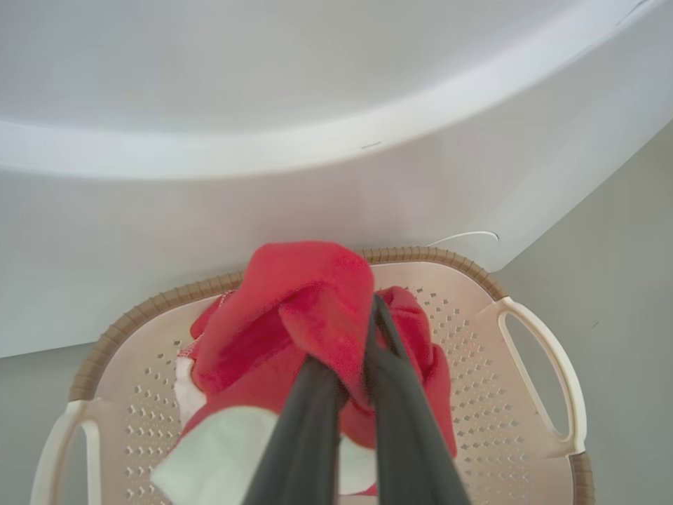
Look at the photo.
estimated depth of pixel 153,147 ... 175 mm
estimated depth of pixel 280,66 ... 162 mm
estimated depth of pixel 165,124 ... 171 mm
